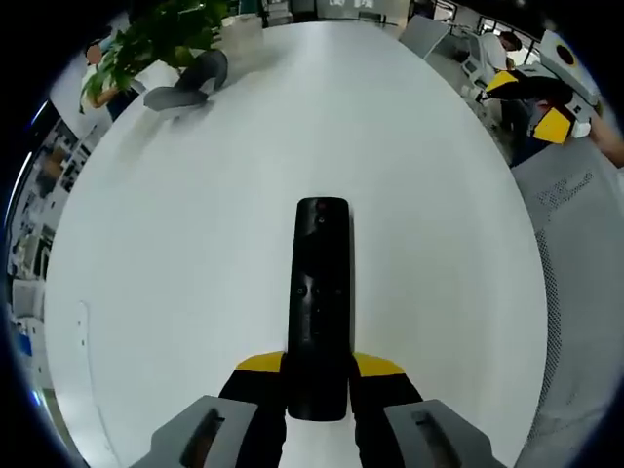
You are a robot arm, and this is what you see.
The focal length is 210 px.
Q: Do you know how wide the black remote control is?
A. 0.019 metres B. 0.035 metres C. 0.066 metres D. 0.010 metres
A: B. 0.035 metres
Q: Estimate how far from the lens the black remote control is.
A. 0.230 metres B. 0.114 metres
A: B. 0.114 metres
